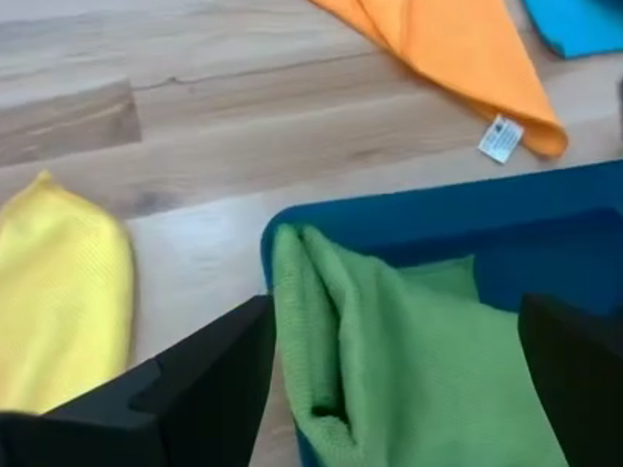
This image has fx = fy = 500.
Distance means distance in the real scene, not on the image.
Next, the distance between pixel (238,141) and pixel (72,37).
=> 4.5 in
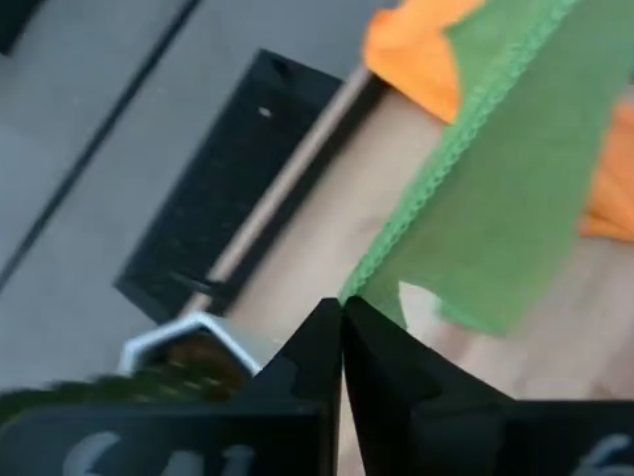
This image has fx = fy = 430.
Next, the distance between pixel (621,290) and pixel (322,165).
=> 11.8 in
